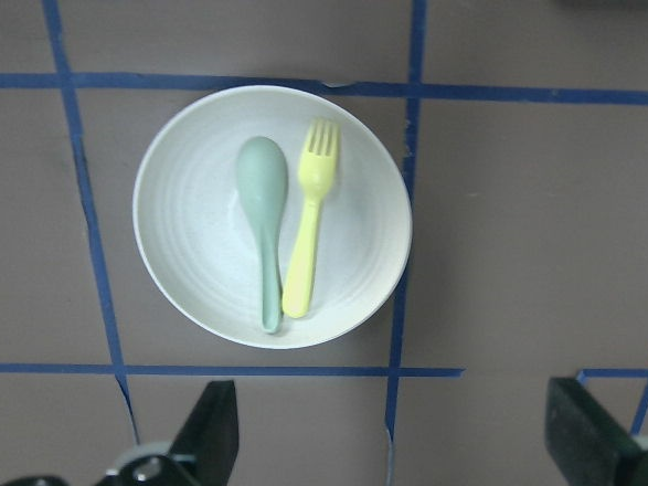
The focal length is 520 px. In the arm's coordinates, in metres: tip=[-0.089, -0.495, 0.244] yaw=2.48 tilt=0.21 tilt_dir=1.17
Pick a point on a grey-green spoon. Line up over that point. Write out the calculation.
Grey-green spoon: pixel (262, 168)
Spot straight below the gripper: (357, 186)
Error right in the picture ≈ -0.068 m
Error up in the picture ≈ 0.018 m
Picture right, in the arm's axes = (cos(yaw), sin(yaw)) = (cos(2.48), sin(2.48)) = (-0.789, 0.614)
Picture up, in the arm's axes = (-sin(yaw), cos(yaw)) = (-0.614, -0.789)
Move = error right × picture right + error up × picture up = -0.068 × (-0.789, 0.614) + 0.018 × (-0.614, -0.789) = (0.043, -0.056) m
Target = tip + move = (-0.089, -0.495) + (0.043, -0.056) = (-0.046, -0.551) m
Length of the move = √(0.043² + (-0.056)²) = 0.071 m
Lined up before moving (within 0.02 m)? 0.071 ≥ 0.02, so no
